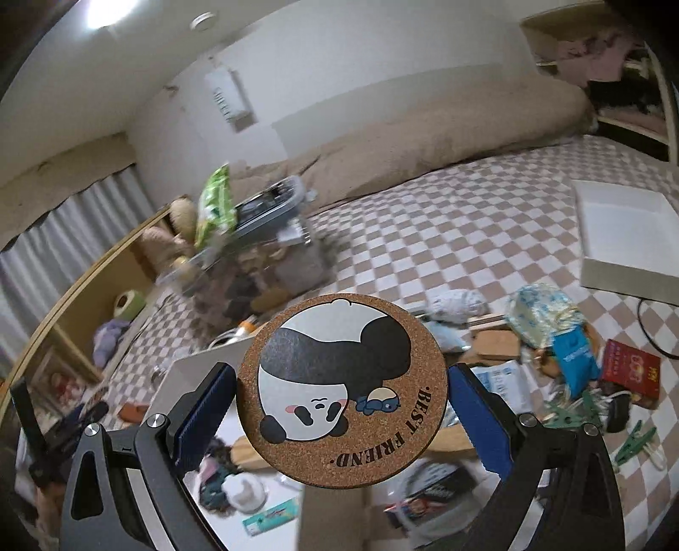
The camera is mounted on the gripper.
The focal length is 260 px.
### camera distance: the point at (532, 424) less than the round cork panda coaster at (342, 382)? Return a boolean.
true

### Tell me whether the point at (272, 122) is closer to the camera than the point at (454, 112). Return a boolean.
false

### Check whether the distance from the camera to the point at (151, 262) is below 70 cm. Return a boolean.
false

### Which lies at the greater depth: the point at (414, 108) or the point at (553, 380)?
The more distant is the point at (414, 108).

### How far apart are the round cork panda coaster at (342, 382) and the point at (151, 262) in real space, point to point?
About 143.0 cm.

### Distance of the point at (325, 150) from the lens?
About 95.7 cm.

